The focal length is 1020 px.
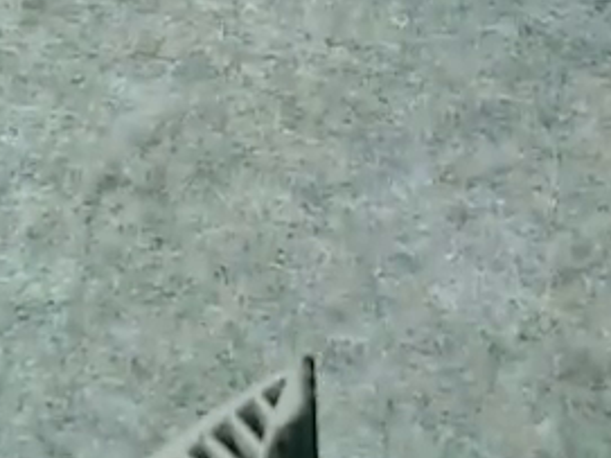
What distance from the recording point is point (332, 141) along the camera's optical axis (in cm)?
24.2

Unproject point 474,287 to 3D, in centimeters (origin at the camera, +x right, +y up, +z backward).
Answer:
(3.7, -1.3, -22.2)

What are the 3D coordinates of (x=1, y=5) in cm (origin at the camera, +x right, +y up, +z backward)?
(-7.4, 5.5, -26.5)

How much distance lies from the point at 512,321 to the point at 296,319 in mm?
47

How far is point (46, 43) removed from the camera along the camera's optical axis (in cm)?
25.9

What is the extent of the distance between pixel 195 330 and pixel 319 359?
2.7cm

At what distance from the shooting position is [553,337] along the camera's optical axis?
215mm

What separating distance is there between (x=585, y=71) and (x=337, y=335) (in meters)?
0.093

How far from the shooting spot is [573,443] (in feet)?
0.665

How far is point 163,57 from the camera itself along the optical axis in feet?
0.839

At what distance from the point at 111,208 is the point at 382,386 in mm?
74

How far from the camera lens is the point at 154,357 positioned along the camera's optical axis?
0.218 m

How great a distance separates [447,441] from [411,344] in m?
0.023

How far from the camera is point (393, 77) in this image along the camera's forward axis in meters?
0.250

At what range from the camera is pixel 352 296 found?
0.729 feet

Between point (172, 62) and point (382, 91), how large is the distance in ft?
0.169

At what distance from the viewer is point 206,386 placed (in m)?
0.214

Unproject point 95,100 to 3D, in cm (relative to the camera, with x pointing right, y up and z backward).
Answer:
(-4.9, 3.0, -25.1)
